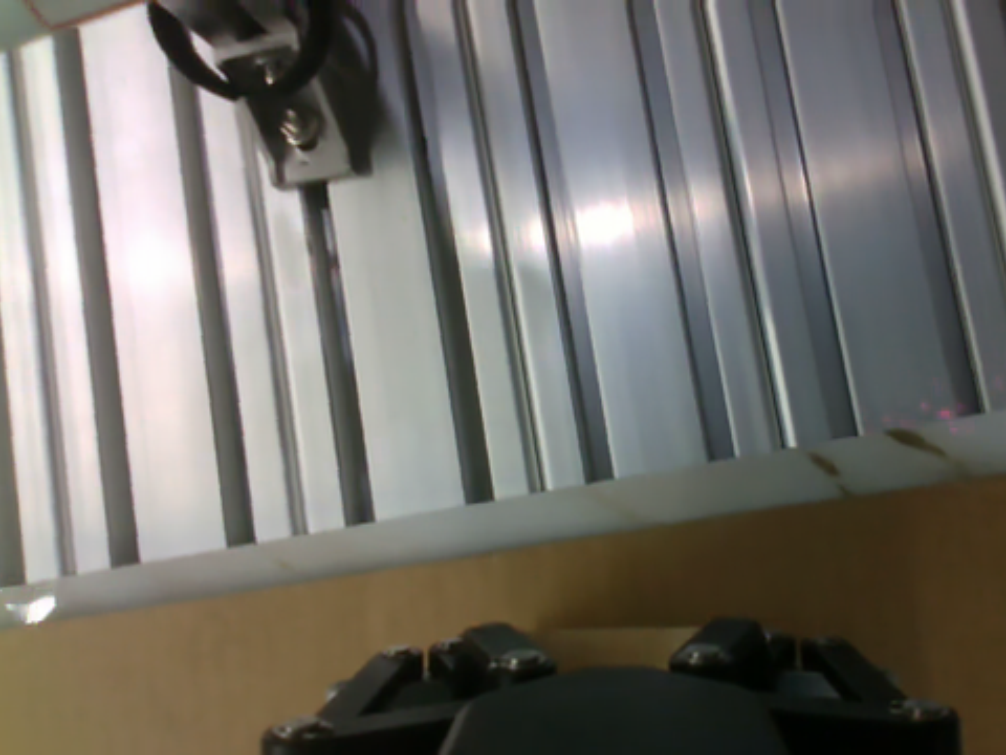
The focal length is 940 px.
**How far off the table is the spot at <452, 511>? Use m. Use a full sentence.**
The spot at <452, 511> is 0.000 m above the table.

